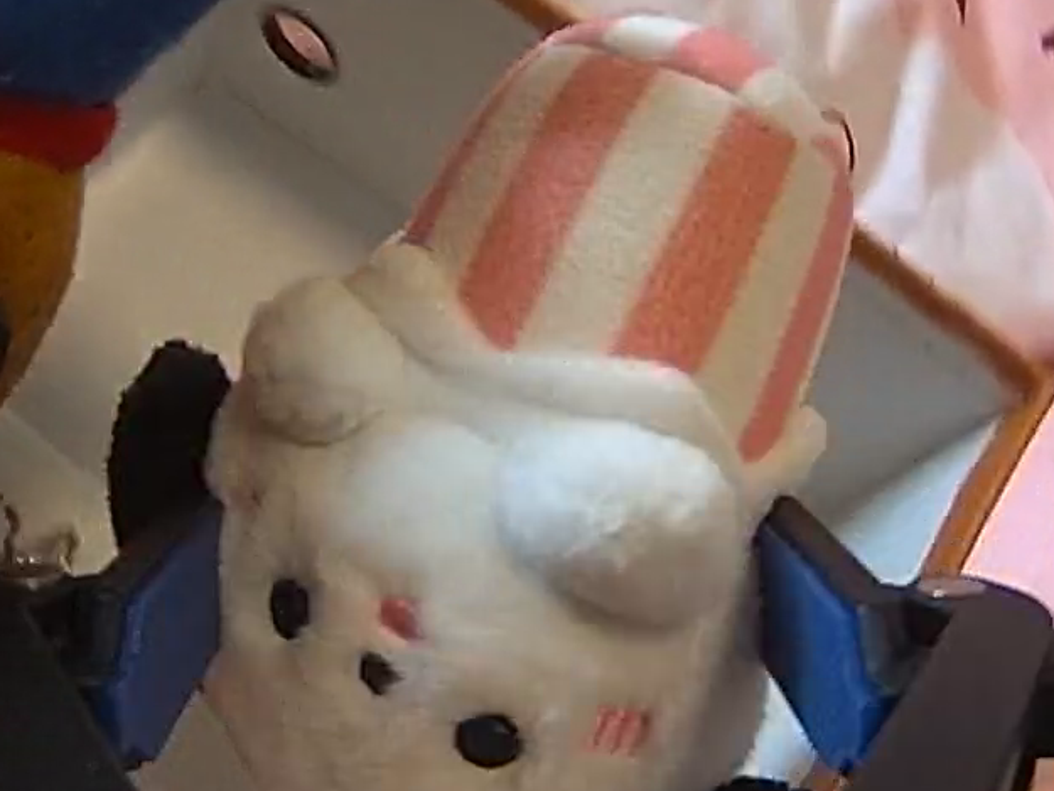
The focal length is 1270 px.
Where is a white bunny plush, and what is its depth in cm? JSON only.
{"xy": [501, 459], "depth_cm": 12.2}
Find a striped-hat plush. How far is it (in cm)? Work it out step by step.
Location: (651, 193)
Opposite edges: (471, 126), (836, 296)
Apparent span = √((836 - 471)² + (296 - 126)²) = 403 px
Real span ≈ 4.5 cm
Depth = focal length · real span / apparent span = 1270 · 4.5 / 403 = 14.2 cm
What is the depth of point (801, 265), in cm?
13.5
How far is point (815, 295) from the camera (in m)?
0.138
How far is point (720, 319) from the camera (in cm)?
12.8
